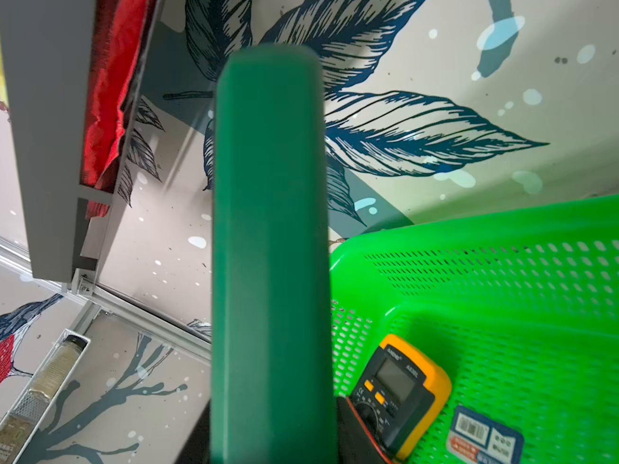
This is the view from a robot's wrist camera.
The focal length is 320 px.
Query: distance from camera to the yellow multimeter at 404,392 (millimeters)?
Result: 296 millimeters or so.
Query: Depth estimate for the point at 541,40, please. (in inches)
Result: The depth is 10.4 inches.
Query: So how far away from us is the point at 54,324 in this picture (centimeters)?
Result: About 64.1 centimeters from the camera.
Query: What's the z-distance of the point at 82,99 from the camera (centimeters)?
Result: I'd estimate 15.1 centimeters.
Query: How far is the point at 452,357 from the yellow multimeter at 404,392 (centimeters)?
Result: ~5.8 centimeters
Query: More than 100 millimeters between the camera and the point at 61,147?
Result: yes
